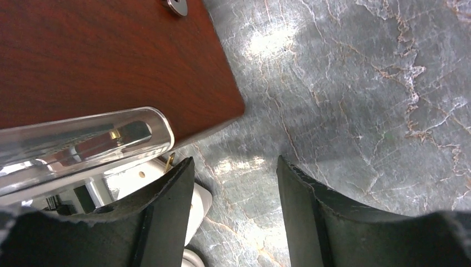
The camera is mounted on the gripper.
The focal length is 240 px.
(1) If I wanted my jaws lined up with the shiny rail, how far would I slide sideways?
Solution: Roughly 1.6 in left for the shiny rail.
